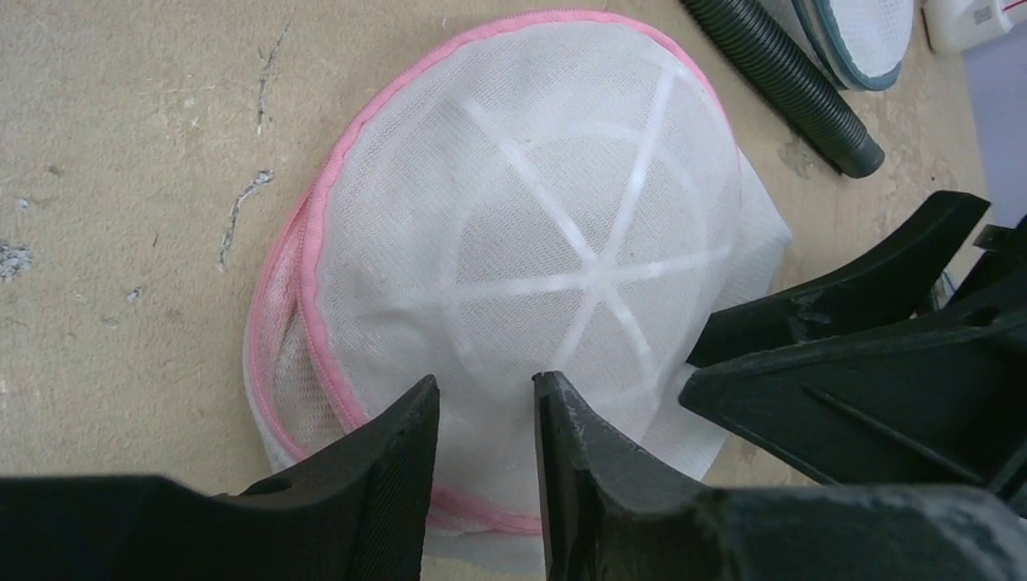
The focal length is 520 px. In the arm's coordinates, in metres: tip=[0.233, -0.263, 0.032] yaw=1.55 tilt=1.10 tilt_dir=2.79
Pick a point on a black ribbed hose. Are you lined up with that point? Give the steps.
Black ribbed hose: pixel (739, 27)
Where the gripper would land if lowered vertically: (494, 383)
Gap right in the picture ≈ 0.137 m
Gap up in the picture ≈ 0.174 m
Picture right, in the arm's axes = (cos(yaw), sin(yaw)) = (cos(1.55), sin(1.55)) = (0.021, 1.000)
Picture up, in the arm's axes = (-sin(yaw), cos(yaw)) = (-1.000, 0.021)
Move = gap right × picture right + gap up × picture up = 0.137 × (0.021, 1.000) + 0.174 × (-1.000, 0.021) = (-0.171, 0.141) m
Target = tip + move = (0.233, -0.263) + (-0.171, 0.141) = (0.062, -0.122) m
Length of the move = √((-0.171)² + 0.141²) = 0.222 m
Lined up (within 0.02 m)? 0.222 ≥ 0.02, so no
